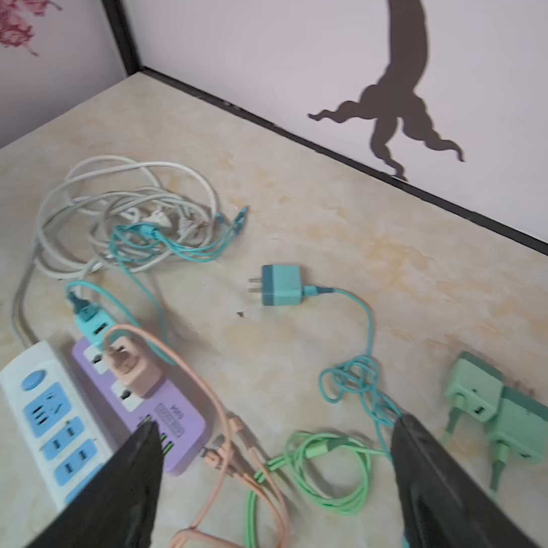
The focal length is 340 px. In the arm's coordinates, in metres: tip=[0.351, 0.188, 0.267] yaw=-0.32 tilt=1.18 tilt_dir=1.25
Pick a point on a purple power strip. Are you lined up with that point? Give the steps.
Purple power strip: at (184, 430)
Going straight down, the gripper lands at: (276, 513)
Offset right in the image ≈ -0.081 m
Offset up in the image ≈ 0.055 m
Image right, in the arm's axes = (cos(yaw), sin(yaw)) = (cos(-0.32), sin(-0.32)) = (0.949, -0.315)
Image up, in the arm's axes = (-sin(yaw), cos(yaw)) = (0.315, 0.949)
Move = offset right · image right + offset up · image up = -0.081 · (0.949, -0.315) + 0.055 · (0.315, 0.949) = (-0.060, 0.078) m
New position = tip + move = (0.351, 0.188) + (-0.060, 0.078) = (0.291, 0.266) m
Distance to move = √((-0.060)² + 0.078²) = 0.098 m
Lined up (within 0.02 m)? 0.098 ≥ 0.02, so no
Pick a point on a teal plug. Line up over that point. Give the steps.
Teal plug: at (473, 390)
Going straight down, the gripper lands at: (276, 513)
Offset right in the image ≈ 0.183 m
Offset up in the image ≈ 0.082 m
Image right, in the arm's axes = (cos(yaw), sin(yaw)) = (cos(-0.32), sin(-0.32)) = (0.949, -0.315)
Image up, in the arm's axes = (-sin(yaw), cos(yaw)) = (0.315, 0.949)
Move = offset right · image right + offset up · image up = 0.183 · (0.949, -0.315) + 0.082 · (0.315, 0.949) = (0.199, 0.020) m
New position = tip + move = (0.351, 0.188) + (0.199, 0.020) = (0.550, 0.208) m
Distance to move = √(0.199² + 0.020²) = 0.200 m
Lined up before the move (within 0.02 m)? 0.200 ≥ 0.02, so no
